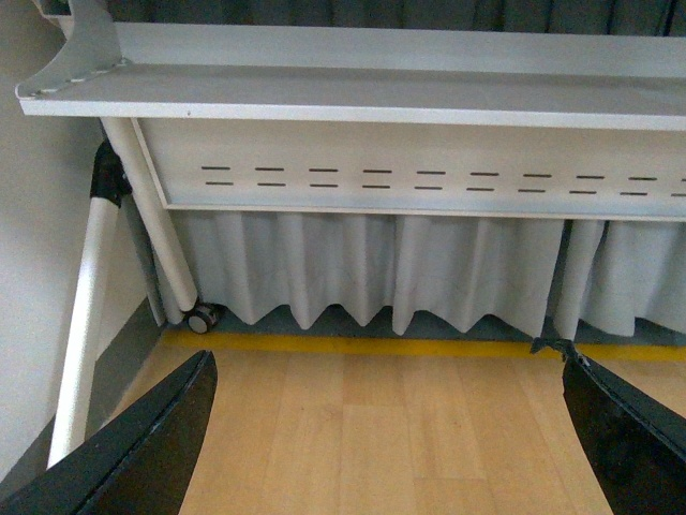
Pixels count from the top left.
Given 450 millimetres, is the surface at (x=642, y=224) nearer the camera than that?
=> No.
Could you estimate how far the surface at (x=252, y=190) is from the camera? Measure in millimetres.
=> Looks like 729 millimetres.
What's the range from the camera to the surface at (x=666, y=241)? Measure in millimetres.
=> Approximately 802 millimetres.
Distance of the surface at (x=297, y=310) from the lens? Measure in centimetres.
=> 88.8 centimetres or so.
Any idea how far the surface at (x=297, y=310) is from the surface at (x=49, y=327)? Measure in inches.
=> About 16.8 inches, straight-line.
